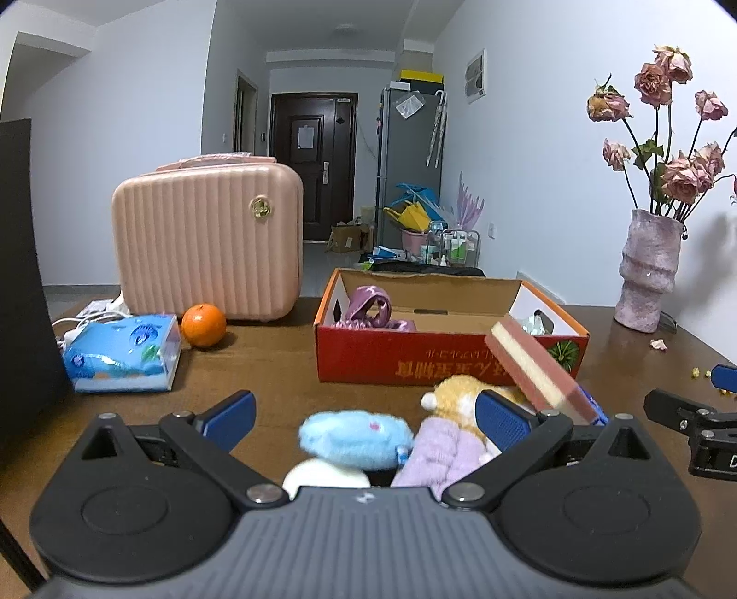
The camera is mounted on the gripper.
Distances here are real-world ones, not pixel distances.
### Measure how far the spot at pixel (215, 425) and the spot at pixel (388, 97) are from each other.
approx 3119 millimetres

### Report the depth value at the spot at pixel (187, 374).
About 372 millimetres from the camera.

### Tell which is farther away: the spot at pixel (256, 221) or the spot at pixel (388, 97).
the spot at pixel (388, 97)

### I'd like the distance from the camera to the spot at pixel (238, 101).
Approximately 3039 millimetres.

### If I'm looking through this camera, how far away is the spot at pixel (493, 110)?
I'd estimate 1696 millimetres.

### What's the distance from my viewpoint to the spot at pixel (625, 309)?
About 564 millimetres.

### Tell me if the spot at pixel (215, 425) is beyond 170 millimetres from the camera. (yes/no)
no

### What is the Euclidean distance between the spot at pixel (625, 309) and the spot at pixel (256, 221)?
My estimate is 706 millimetres.

